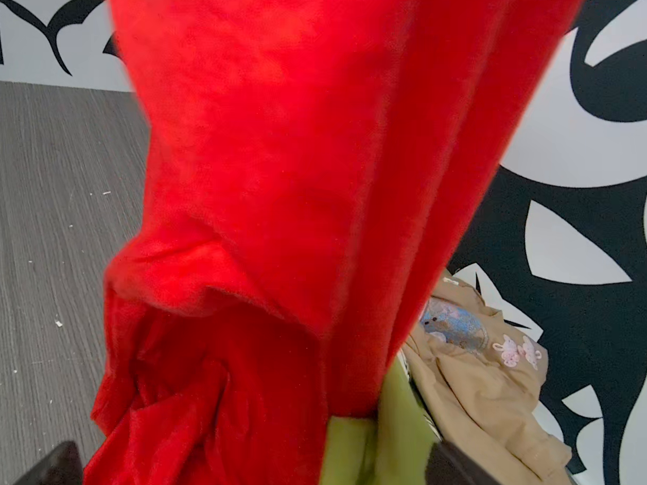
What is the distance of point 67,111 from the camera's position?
0.462 metres

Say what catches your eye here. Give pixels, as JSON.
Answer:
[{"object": "olive-green shirt", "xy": [372, 483]}]

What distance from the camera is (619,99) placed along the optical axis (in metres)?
0.420

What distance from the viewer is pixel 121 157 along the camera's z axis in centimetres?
44.8

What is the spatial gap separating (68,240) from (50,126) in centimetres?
20.3

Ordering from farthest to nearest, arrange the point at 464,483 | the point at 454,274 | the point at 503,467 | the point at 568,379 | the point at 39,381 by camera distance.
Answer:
the point at 454,274, the point at 568,379, the point at 503,467, the point at 39,381, the point at 464,483

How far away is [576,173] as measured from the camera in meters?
0.450

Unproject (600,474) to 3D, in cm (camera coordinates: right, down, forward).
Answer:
(30.1, 24.3, 45.4)

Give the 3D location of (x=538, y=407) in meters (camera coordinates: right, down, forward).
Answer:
(0.258, 0.192, 0.490)

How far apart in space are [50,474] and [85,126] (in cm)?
52.0

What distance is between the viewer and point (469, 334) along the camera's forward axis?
0.403 meters

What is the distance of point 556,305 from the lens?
0.473 meters

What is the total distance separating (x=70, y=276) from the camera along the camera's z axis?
0.995ft

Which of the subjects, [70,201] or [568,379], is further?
[568,379]

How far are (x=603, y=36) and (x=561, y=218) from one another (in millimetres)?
173

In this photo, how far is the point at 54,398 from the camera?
23.5cm

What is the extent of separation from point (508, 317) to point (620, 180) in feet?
0.594

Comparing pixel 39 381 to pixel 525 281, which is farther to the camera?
pixel 525 281
